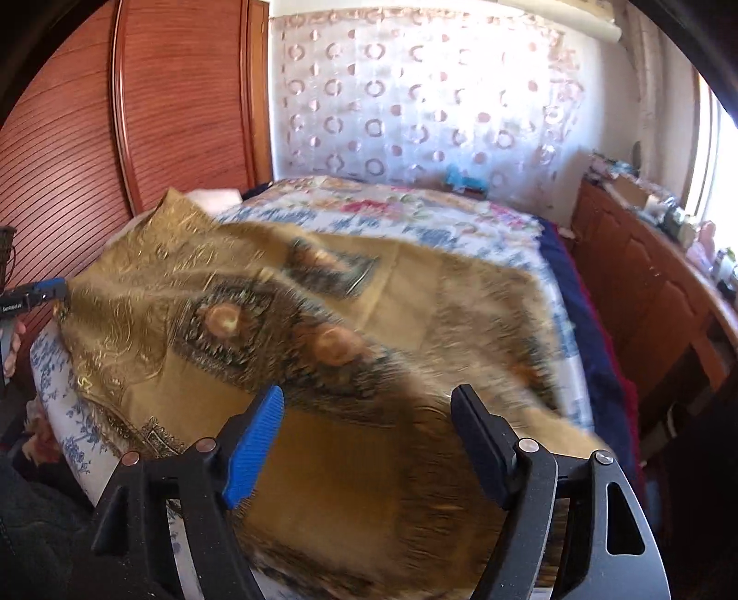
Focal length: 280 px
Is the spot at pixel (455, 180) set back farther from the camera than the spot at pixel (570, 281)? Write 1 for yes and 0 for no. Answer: 1
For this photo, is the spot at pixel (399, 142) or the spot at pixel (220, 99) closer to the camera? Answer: the spot at pixel (220, 99)
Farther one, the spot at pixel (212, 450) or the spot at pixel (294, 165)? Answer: the spot at pixel (294, 165)
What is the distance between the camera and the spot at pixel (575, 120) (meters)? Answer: 1.22 metres
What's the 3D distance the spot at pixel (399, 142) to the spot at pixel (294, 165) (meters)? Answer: 0.91 metres
